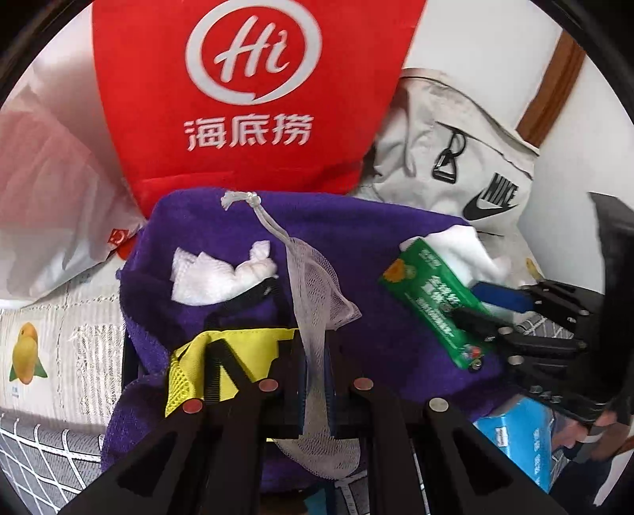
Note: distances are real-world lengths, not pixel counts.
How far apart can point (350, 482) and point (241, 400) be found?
0.134 metres

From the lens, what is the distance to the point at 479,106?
177mm

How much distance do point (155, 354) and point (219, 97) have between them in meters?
0.174

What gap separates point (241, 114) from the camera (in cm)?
14.1

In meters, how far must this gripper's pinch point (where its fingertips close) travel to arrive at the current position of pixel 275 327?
0.033

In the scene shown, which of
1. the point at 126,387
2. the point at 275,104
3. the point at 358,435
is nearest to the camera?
the point at 358,435

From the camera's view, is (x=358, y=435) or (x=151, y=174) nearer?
(x=358, y=435)

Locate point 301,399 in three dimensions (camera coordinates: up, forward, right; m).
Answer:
(-0.039, 0.069, -0.004)

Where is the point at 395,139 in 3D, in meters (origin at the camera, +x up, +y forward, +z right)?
(0.146, 0.221, 0.088)

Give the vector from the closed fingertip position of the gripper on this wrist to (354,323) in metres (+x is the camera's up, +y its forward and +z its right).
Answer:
(-0.003, 0.060, 0.033)

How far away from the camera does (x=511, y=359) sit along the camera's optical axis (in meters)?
0.103

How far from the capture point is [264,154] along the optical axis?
0.584ft

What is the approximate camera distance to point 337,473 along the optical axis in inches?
3.43

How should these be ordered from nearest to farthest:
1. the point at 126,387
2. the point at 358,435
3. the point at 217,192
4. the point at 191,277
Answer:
the point at 358,435, the point at 126,387, the point at 191,277, the point at 217,192

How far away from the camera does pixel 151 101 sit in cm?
10.6

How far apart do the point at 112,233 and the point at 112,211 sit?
0.021 meters

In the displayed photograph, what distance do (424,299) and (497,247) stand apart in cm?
24.0

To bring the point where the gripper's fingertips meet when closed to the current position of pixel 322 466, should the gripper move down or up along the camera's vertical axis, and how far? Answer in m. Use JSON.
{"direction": "down", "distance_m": 0.056}

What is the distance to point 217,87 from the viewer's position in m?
0.117

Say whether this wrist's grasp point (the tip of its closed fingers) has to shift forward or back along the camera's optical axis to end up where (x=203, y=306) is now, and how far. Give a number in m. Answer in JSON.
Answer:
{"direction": "forward", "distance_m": 0.036}

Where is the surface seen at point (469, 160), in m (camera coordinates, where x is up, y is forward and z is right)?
(0.131, 0.212, 0.178)

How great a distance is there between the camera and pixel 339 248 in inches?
8.77

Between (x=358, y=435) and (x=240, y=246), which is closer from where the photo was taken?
(x=358, y=435)

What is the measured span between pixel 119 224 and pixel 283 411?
0.232m

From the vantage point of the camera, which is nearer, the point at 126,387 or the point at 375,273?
the point at 126,387

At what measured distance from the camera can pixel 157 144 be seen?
13.9 cm

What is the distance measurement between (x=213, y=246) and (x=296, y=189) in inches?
3.67
